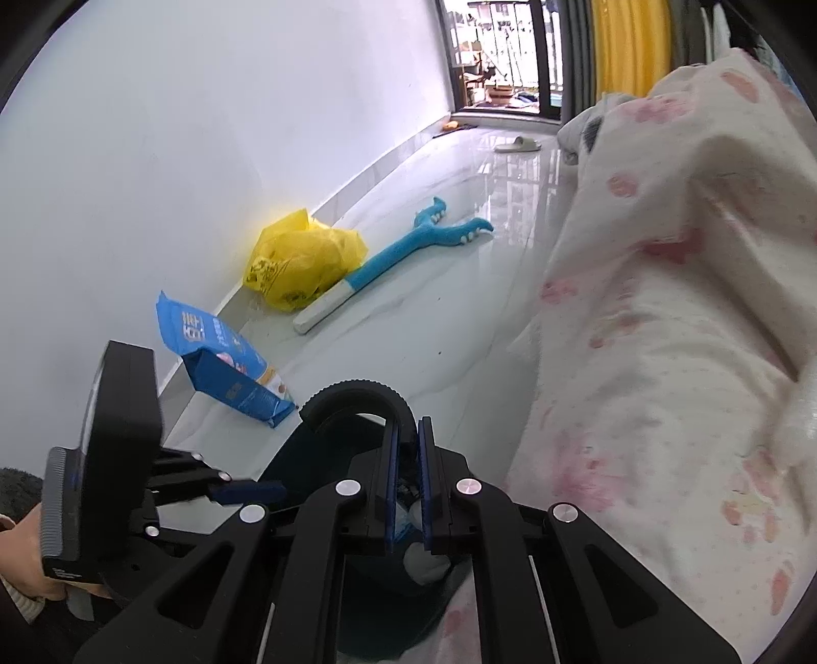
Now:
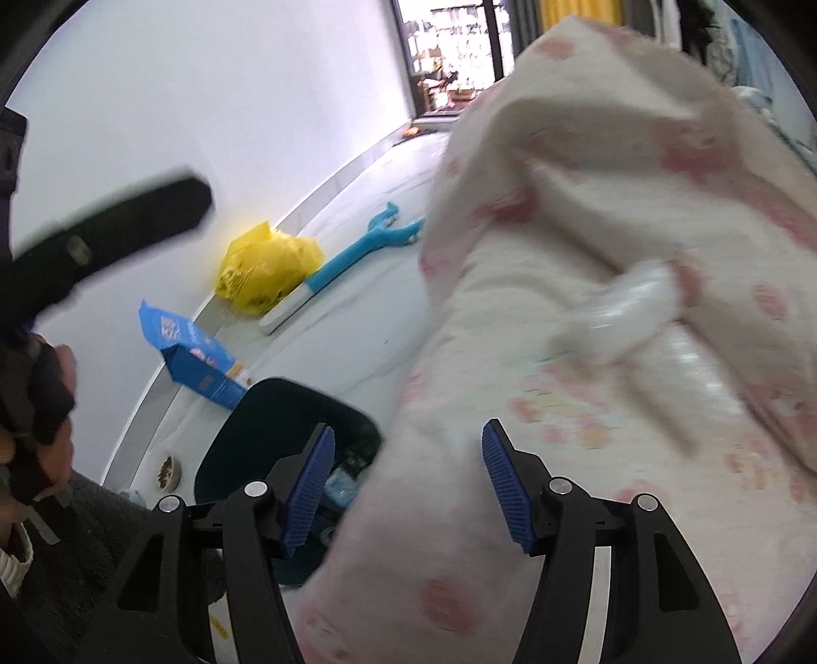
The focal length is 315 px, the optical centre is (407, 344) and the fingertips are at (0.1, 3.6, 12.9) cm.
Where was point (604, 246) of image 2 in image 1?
[773, 318]
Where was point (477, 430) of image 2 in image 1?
[700, 543]
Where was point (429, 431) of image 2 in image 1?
[655, 551]
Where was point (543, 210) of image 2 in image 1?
[705, 256]
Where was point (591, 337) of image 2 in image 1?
[795, 443]
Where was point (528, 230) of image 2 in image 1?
[688, 276]
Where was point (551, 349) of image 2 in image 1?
[749, 442]
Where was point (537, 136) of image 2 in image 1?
[725, 179]
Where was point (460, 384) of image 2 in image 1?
[681, 491]
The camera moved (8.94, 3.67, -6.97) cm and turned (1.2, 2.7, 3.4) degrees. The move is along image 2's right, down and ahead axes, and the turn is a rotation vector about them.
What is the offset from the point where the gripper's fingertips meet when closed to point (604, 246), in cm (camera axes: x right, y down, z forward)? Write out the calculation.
Match in image 1: (773, 318)
Lens distortion: too large to triangulate
Depth ≈ 16.7 cm
Right of the camera ≈ 12.7 cm
Down from the camera ≈ -6.3 cm
Offset = (right, down, depth) - fingertips = (12.7, -6.3, 16.7) - (0.1, 3.6, 12.9) = (12.6, -9.9, 3.8) cm
Between the fingers? no
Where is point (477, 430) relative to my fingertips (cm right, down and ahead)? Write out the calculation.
Match in image 1: (700, 543)
Lens distortion: too large to triangulate
Depth ≈ 13.8 cm
Right of the camera ≈ 3.2 cm
Down from the camera ≈ 3.9 cm
Offset = (right, down, depth) - fingertips = (3.2, 3.9, 13.8) - (0.1, 3.6, 12.9) = (3.1, 0.3, 0.9) cm
Between the fingers? maybe
